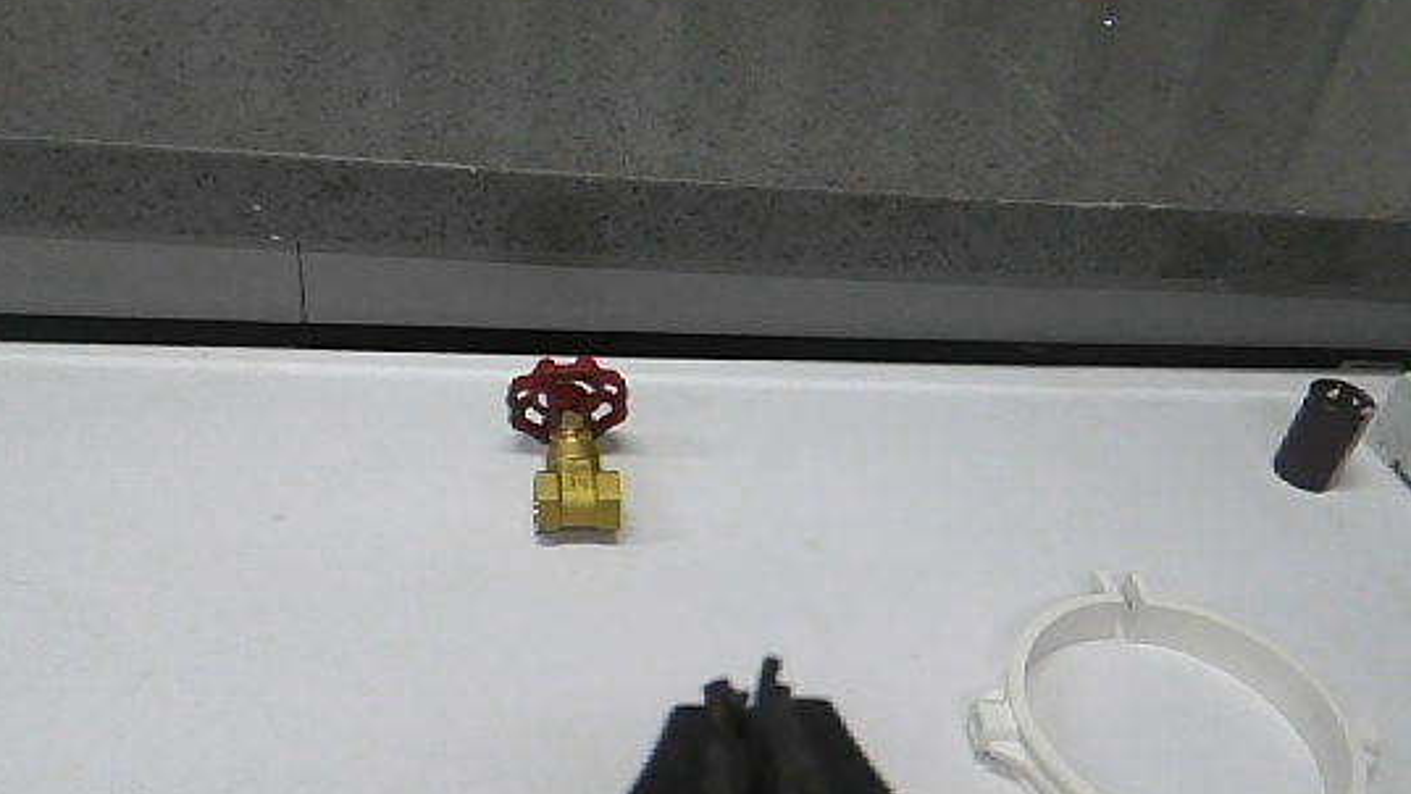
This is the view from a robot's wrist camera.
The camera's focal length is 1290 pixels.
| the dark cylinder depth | 0.589 metres. |
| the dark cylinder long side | 0.051 metres. |
